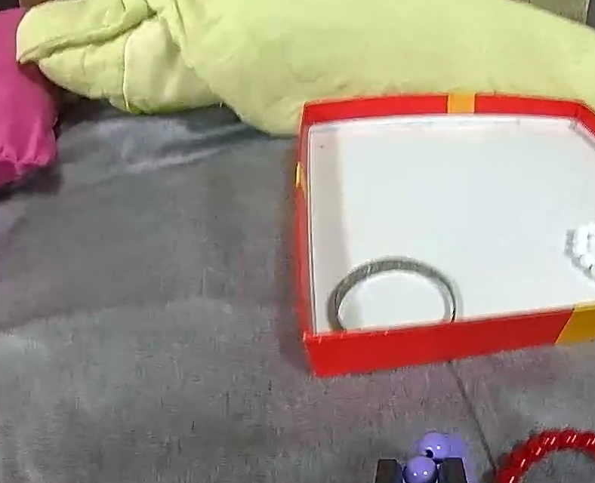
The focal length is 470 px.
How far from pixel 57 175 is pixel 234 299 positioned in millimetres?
332

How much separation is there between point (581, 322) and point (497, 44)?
0.30m

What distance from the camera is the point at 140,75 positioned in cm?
40.0

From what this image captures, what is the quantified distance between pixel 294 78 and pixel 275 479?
327 millimetres

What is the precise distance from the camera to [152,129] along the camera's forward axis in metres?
0.46

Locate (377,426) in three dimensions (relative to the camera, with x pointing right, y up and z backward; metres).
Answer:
(0.032, -0.077, -0.180)

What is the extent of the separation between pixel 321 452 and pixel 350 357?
0.04m

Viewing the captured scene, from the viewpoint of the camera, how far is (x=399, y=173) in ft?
1.11

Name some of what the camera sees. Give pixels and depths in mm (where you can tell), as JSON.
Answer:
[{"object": "green quilt", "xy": [337, 38], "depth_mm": 377}, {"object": "red box", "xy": [533, 330], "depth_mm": 192}, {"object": "grey cover", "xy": [73, 439], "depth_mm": 193}, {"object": "metal bangle", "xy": [394, 292]}, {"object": "purple bracelet", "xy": [420, 474]}]

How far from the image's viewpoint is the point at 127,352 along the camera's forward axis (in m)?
0.23

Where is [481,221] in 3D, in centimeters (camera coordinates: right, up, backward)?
(11.5, 1.6, -27.9)

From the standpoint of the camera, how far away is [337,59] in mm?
385

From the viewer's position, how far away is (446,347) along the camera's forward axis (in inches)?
7.77

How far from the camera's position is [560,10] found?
2.717ft

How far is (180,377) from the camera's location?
214 millimetres

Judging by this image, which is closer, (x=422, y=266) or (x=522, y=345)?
(x=522, y=345)

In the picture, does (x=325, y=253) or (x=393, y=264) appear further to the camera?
(x=325, y=253)
